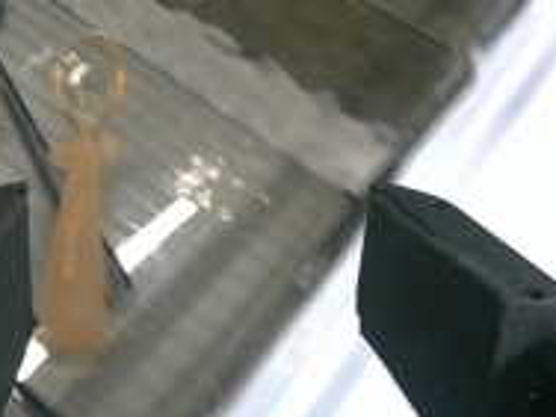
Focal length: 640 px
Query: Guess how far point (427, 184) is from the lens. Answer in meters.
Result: Around 0.274 m
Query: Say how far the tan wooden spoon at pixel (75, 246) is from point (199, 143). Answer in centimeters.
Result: Around 7.1 cm
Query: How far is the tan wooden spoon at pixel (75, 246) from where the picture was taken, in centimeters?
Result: Around 20.7 cm
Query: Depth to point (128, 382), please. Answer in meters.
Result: Around 0.192 m
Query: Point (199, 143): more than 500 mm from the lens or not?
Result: No
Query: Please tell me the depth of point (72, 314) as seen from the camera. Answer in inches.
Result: Around 7.7 in
